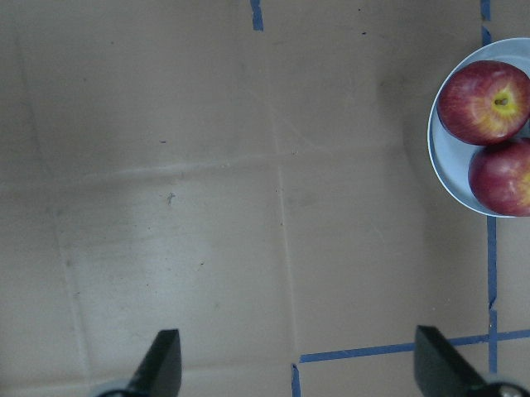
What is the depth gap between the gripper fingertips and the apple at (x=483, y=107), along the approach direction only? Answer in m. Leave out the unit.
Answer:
0.197
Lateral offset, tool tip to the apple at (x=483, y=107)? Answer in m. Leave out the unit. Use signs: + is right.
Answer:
0.179
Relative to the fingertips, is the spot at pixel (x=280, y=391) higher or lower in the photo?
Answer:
lower
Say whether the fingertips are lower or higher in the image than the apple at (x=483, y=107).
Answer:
lower
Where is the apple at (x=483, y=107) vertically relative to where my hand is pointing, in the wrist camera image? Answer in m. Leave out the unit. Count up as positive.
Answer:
0.121
